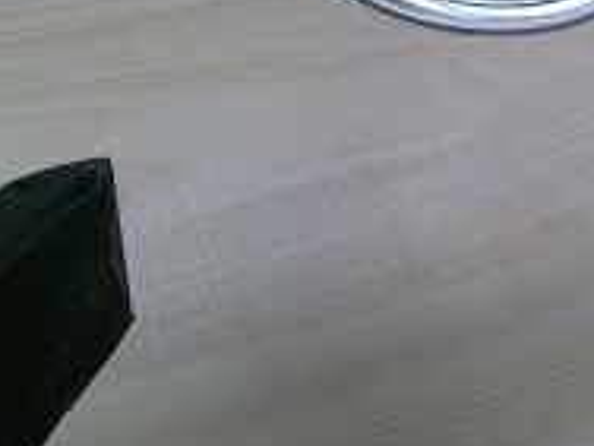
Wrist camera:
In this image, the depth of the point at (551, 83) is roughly 0.19 m.
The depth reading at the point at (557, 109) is 0.19 m.
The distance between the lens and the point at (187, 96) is 0.20 m.
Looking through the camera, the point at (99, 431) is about 0.17 m away.
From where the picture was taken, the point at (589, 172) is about 0.18 m away.
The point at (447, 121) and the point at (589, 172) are 0.04 m apart.
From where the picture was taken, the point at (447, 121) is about 0.19 m away.
